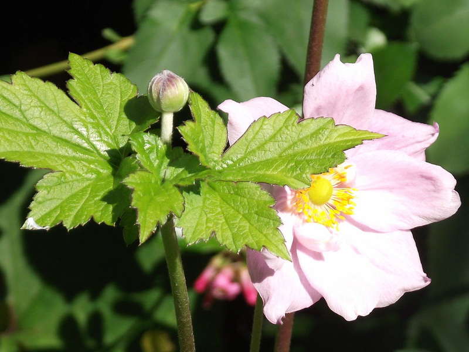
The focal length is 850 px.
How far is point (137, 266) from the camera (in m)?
0.399
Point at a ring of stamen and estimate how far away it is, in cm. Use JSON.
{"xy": [326, 198], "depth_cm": 24.5}
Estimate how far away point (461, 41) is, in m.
0.383
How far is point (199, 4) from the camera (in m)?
0.344
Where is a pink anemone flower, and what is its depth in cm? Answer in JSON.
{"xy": [350, 204], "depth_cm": 24.6}
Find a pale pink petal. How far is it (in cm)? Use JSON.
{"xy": [364, 270], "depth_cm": 22.7}
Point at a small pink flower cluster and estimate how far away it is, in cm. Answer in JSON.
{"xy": [225, 280], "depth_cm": 36.4}
